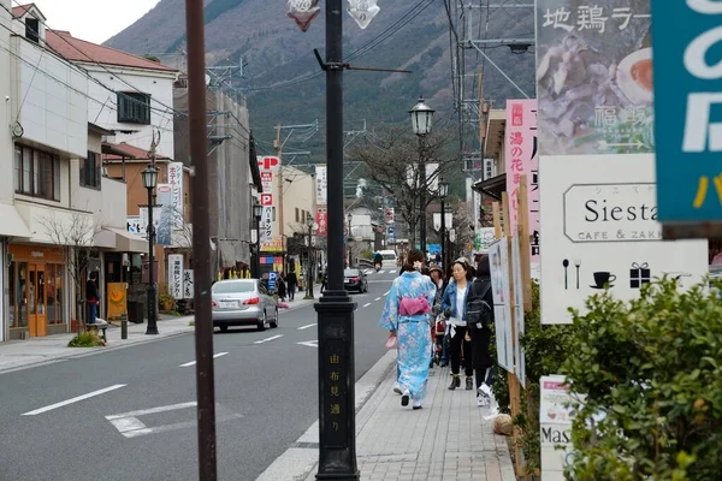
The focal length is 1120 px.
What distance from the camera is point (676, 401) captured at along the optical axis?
349 centimetres

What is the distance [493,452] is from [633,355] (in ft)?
21.7

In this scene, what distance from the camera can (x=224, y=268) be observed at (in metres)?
65.8

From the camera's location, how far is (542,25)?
643 centimetres

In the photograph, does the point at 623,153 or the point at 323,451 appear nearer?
the point at 623,153

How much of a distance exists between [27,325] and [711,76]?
1349 inches

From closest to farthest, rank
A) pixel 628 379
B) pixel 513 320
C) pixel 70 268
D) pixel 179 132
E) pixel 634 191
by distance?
pixel 628 379, pixel 634 191, pixel 513 320, pixel 70 268, pixel 179 132

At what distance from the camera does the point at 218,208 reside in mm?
63875

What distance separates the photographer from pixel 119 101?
55.5m

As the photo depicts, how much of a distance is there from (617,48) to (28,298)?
1242 inches

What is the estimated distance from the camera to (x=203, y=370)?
6258 mm

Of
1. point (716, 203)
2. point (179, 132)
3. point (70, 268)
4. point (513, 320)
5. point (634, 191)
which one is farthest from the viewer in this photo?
point (179, 132)

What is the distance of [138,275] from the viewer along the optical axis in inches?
1973

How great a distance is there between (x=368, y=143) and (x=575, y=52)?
4060cm

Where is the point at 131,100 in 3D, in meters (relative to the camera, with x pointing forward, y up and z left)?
(55.41, 6.91, 11.31)

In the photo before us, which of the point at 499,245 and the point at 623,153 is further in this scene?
the point at 499,245

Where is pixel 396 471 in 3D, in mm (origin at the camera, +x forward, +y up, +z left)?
(9688, -1997, -306)

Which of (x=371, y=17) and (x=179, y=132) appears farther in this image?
(x=179, y=132)

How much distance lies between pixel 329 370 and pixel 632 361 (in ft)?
15.7

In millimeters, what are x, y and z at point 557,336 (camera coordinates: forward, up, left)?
(7406, -631, -1297)

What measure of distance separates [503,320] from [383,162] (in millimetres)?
34274

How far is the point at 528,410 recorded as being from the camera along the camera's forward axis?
8.08 m

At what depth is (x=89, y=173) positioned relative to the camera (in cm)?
4216
